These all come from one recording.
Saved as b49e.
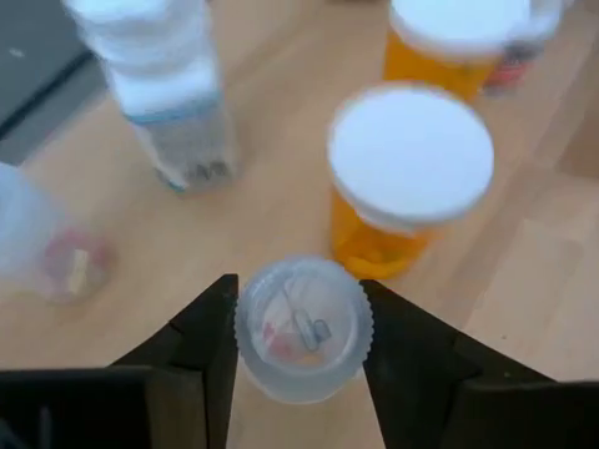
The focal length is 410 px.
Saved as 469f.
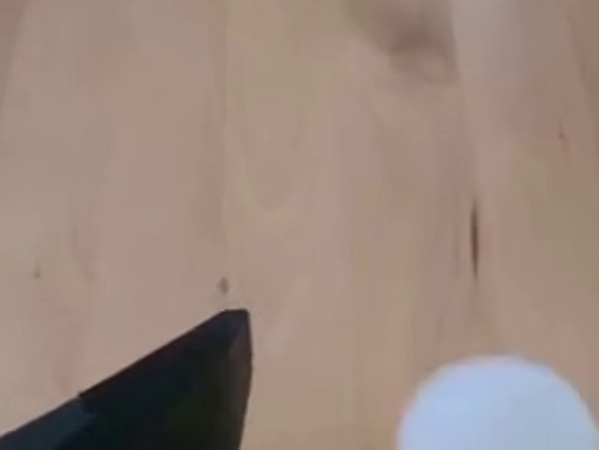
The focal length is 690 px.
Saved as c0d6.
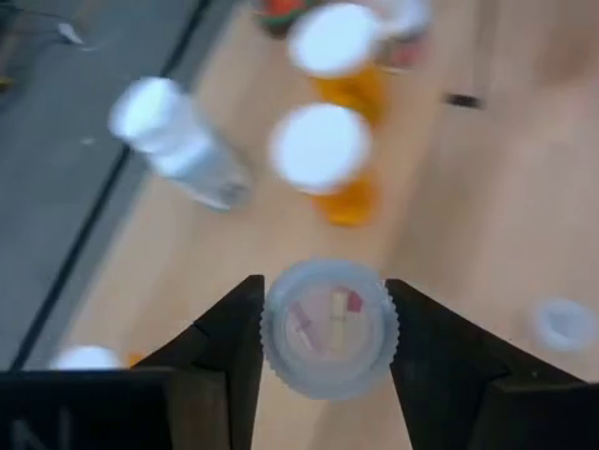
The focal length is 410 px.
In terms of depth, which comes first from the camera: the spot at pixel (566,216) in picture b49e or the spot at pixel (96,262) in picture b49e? the spot at pixel (96,262) in picture b49e
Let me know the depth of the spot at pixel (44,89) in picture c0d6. 171.6 centimetres
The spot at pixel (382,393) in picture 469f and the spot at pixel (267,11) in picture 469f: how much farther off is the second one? 8.3 centimetres
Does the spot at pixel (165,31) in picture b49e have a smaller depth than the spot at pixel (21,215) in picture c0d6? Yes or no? yes
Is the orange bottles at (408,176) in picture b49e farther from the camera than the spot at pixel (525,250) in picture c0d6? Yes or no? no
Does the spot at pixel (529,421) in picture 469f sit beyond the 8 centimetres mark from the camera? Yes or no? yes
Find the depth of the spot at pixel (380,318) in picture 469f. 23.0 centimetres
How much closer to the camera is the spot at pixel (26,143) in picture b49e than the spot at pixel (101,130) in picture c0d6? 37.5 centimetres
